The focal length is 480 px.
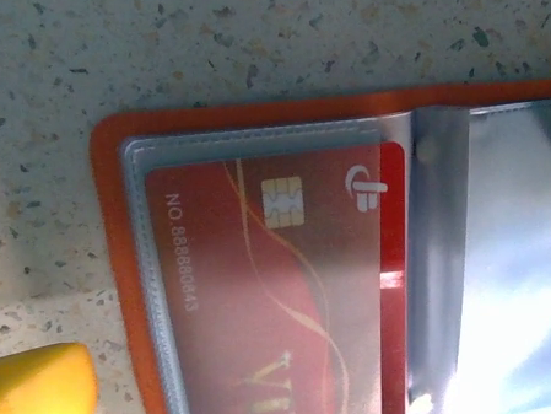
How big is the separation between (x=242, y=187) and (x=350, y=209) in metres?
0.02

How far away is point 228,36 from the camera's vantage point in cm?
10.1

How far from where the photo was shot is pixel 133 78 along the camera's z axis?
0.334 ft

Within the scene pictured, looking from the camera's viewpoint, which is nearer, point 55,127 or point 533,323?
point 55,127

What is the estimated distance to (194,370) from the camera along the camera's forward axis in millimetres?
115

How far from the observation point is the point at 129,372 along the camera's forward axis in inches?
4.93

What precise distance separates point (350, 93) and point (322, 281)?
0.04 meters

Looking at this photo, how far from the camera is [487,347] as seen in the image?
124 mm

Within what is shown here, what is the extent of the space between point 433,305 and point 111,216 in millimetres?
81

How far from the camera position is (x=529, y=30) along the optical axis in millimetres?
108

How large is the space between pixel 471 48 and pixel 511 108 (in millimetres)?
17

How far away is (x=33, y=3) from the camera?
0.10m

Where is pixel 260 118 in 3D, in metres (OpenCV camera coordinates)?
(-0.003, -0.019, 0.105)

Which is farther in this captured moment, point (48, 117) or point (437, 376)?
point (437, 376)

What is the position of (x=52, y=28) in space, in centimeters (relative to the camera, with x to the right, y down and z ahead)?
(-4.4, -3.5, 9.7)

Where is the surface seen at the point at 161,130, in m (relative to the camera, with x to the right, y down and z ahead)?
(-0.024, -0.016, 0.104)

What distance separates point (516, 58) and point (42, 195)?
11.4 cm

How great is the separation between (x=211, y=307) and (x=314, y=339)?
2.6 centimetres

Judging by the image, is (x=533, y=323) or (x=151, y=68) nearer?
(x=151, y=68)

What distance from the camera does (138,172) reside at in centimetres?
10.0

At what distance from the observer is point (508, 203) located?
11.0cm
